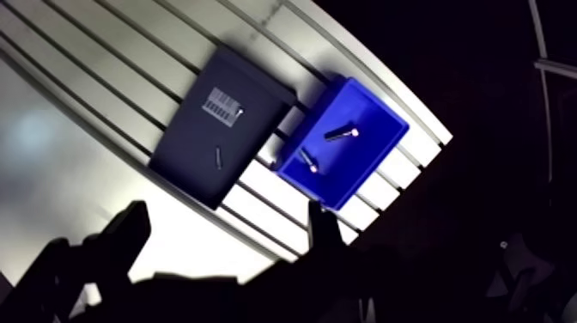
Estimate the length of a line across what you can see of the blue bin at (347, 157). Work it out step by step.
True size ≈ 11.1 cm
Edge pixels: (306, 118), (371, 172)
Size in pixels = sqrt((371 - 306)^2 + (172 - 118)^2) = 85 px
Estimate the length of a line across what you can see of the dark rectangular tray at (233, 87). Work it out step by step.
True size ≈ 12.8 cm
Edge pixels: (183, 104), (257, 153)
Size in pixels = sqrt((257 - 183)^2 + (153 - 104)^2) = 89 px
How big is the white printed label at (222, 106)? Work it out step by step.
True size ≈ 5.1 cm
Edge pixels: (208, 97), (238, 117)
Size in pixels = sqrt((238 - 208)^2 + (117 - 97)^2) = 36 px
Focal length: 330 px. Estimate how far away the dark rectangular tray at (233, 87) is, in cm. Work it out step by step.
Distance from the camera = focal length * true size / size in pixels = 330 * 12.8 / 89 = 47.5 cm
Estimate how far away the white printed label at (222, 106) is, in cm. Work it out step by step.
Distance from the camera = focal length * true size / size in pixels = 330 * 5.1 / 36 = 46.7 cm
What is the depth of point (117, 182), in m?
0.482
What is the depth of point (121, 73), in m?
0.428
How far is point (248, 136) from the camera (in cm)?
46.7
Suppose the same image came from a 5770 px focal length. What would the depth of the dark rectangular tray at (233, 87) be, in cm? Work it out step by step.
Distance from the camera = focal length * true size / size in pixels = 5770 * 12.8 / 89 = 829.8 cm
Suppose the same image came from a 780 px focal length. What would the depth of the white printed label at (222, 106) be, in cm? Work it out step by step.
Distance from the camera = focal length * true size / size in pixels = 780 * 5.1 / 36 = 110.5 cm
